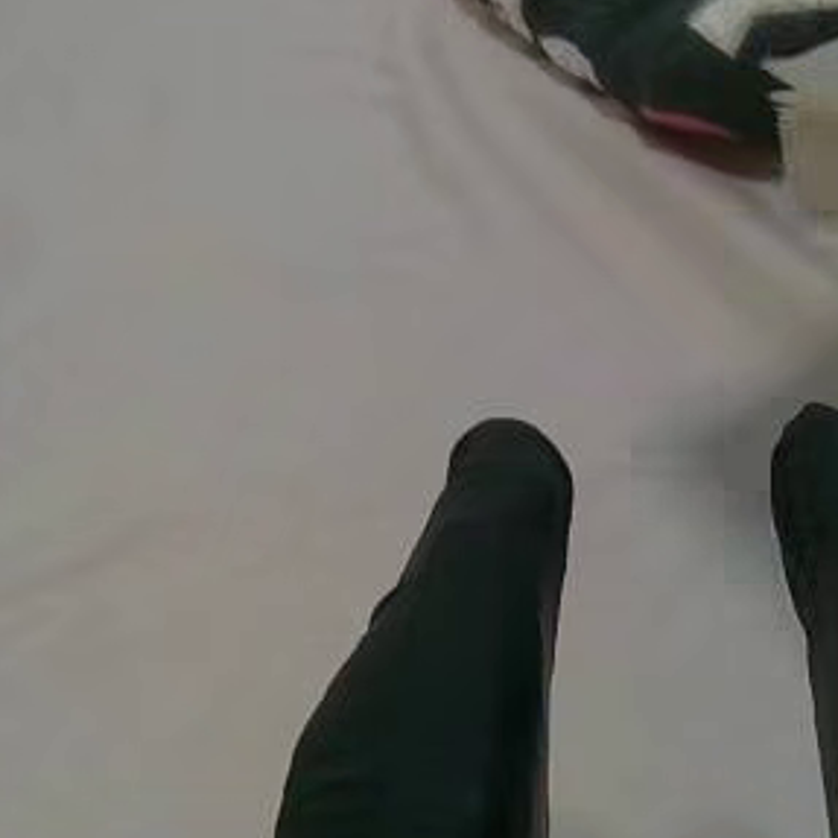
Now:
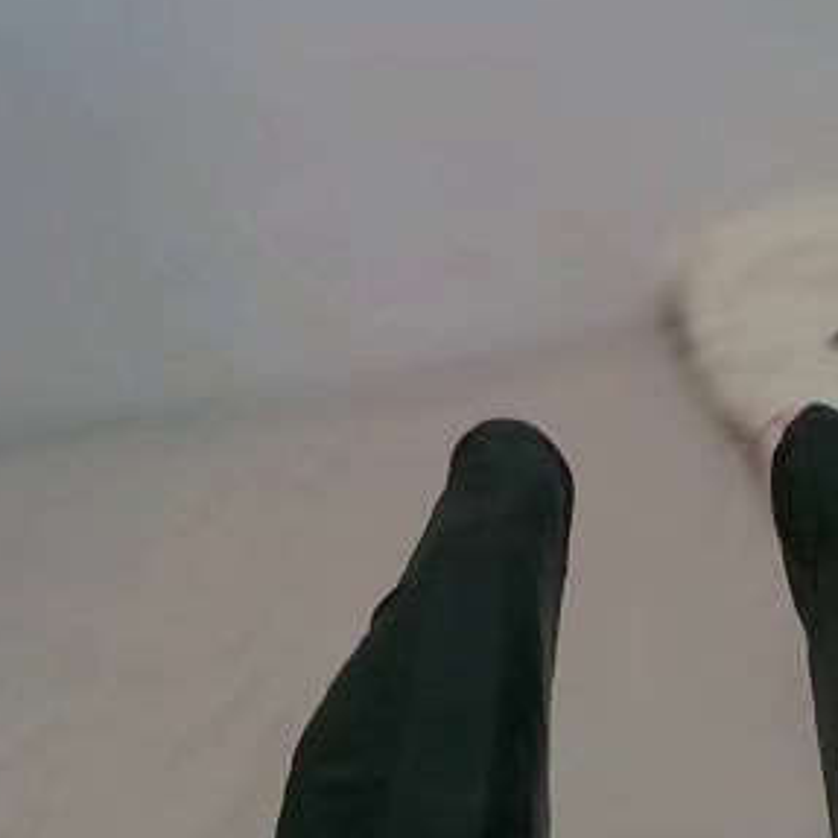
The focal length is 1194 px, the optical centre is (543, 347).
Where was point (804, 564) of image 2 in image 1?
on the gripper
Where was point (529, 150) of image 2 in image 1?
out of view
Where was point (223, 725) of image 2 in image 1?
out of view
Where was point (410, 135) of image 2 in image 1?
out of view
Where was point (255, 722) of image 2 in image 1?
out of view
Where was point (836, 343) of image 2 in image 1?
out of view
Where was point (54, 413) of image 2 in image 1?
out of view
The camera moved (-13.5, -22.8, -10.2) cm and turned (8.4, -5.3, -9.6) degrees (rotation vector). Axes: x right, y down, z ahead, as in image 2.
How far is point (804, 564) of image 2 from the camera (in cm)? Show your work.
In image 1: it moves with the camera, so can't triangulate
Estimated depth ~ 9.3 cm
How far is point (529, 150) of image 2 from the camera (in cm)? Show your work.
In image 1: out of view, so can't triangulate
Estimated depth ~ 85.1 cm
